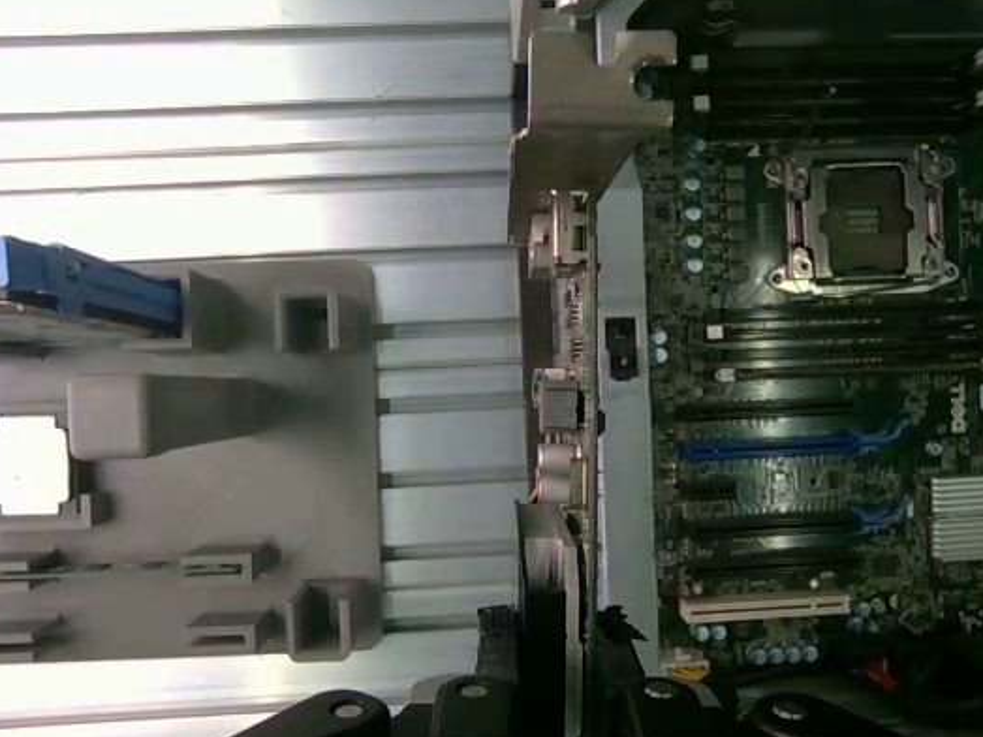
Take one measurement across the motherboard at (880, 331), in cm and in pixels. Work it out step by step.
Actual span ~ 31.0 cm
Endpoints: (880, 53), (880, 651)
Span in pixels = 651 - 53 = 598 px
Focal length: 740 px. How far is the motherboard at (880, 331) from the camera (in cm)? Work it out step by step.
Distance = focal length * actual span / span in pixels = 740 * 31.0 / 598 = 38.4 cm
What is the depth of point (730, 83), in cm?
37.5
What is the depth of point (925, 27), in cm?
36.8
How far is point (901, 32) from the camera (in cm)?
37.1
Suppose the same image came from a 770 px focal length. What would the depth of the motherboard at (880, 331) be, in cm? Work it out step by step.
Distance = focal length * actual span / span in pixels = 770 * 31.0 / 598 = 39.9 cm
